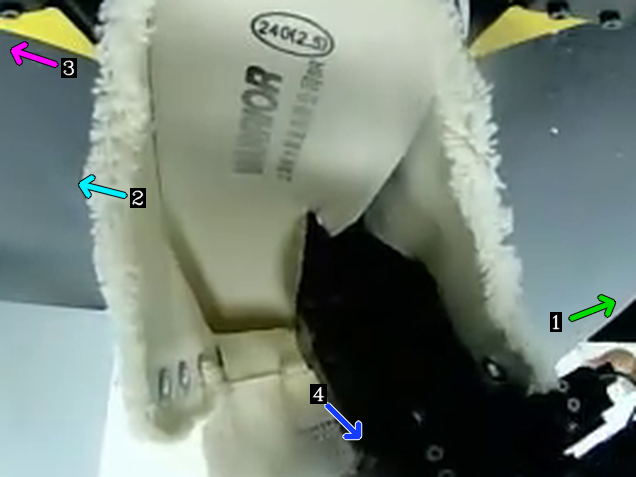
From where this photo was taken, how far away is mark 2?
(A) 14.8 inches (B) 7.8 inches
B
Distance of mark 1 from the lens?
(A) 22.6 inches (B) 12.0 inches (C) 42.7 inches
B
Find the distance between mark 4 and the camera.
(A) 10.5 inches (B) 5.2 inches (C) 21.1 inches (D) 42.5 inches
B
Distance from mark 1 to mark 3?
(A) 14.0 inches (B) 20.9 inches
A
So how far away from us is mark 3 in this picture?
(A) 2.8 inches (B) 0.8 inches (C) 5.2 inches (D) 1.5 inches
C
